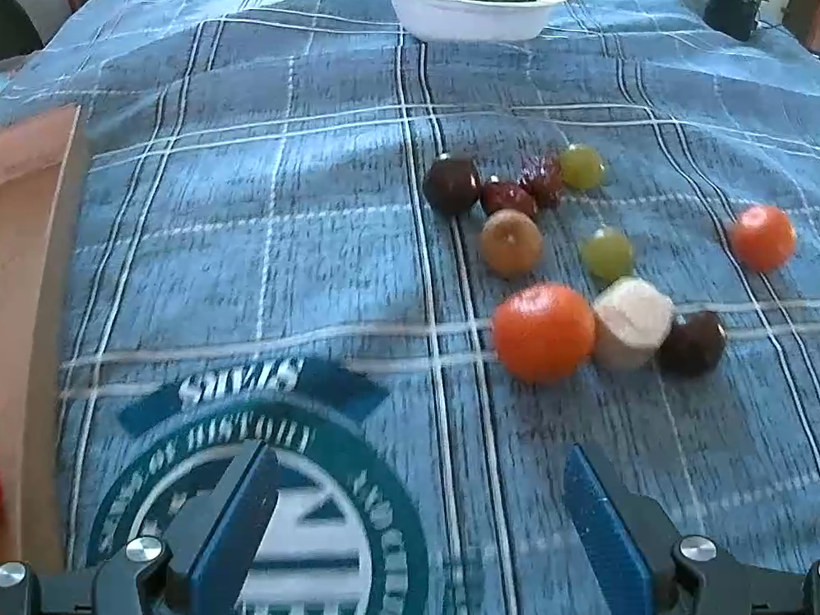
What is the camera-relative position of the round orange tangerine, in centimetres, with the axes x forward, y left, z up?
(16.4, -4.1, -0.6)
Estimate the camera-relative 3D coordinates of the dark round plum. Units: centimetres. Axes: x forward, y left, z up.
(17.3, -10.3, -1.1)
